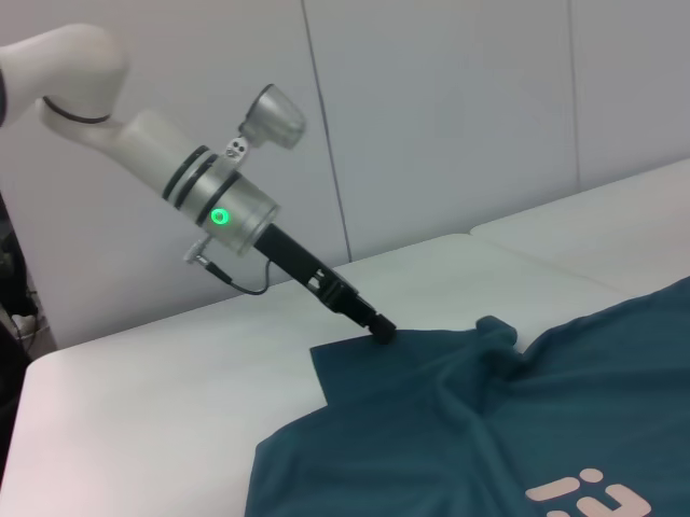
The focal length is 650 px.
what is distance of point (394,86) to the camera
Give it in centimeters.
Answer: 88.3
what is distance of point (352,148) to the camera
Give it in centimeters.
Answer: 88.5
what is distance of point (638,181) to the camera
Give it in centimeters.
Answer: 101.3
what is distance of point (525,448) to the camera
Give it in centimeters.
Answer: 45.6
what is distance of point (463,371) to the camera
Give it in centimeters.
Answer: 52.3
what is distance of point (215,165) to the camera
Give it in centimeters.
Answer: 54.2
